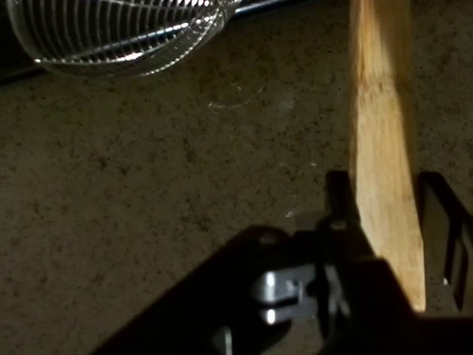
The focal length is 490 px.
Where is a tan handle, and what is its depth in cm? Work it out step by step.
Location: (383, 133)
Edges: (352, 112), (414, 109)
Size in pixels = √((414 - 352)² + (112 - 109)²) = 62 px
Physical size ≈ 2.3 cm
Depth = focal length · physical size / size in pixels = 490 · 2.3 / 62 = 18.2 cm
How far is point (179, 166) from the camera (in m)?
0.438
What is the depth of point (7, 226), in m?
0.430
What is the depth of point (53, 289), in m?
0.433
